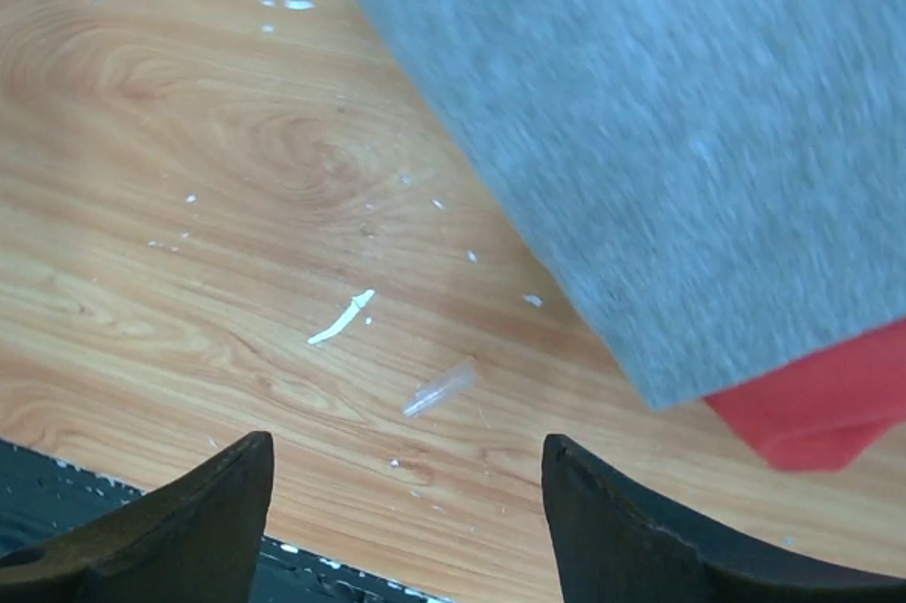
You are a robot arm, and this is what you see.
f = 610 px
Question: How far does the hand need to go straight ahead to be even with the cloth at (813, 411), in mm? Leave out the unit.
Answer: 20

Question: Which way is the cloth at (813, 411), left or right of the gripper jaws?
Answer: right

